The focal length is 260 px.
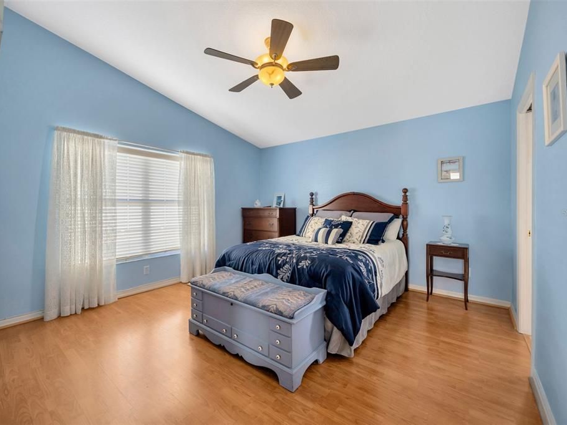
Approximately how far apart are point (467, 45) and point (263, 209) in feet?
11.1

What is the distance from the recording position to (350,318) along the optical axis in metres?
2.07

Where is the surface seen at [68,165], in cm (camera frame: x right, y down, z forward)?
(-242, -53, 288)

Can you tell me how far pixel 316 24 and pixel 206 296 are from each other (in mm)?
2542

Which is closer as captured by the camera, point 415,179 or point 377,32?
point 377,32

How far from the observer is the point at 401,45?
234cm

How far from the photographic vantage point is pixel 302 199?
4798mm

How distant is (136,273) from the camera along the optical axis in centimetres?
360

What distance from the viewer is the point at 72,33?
9.29 feet

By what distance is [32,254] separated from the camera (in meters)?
2.74

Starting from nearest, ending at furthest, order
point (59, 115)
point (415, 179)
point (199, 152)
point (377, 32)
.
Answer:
1. point (377, 32)
2. point (59, 115)
3. point (415, 179)
4. point (199, 152)

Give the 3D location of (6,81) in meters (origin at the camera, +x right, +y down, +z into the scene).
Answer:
(-2.77, -1.31, 2.55)

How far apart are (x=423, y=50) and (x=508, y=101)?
1.44 meters

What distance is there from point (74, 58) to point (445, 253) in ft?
16.2

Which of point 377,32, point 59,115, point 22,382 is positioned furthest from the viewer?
point 59,115

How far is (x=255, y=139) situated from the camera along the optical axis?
5018 mm

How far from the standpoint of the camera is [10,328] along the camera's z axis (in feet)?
8.30

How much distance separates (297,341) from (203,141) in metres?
3.60

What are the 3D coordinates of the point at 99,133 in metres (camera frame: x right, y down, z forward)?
(-2.29, -0.98, 3.18)

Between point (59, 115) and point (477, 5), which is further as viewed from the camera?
point (59, 115)

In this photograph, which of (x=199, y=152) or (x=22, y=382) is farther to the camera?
(x=199, y=152)

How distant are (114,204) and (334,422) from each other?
3.33m

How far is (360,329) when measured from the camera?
2.26m
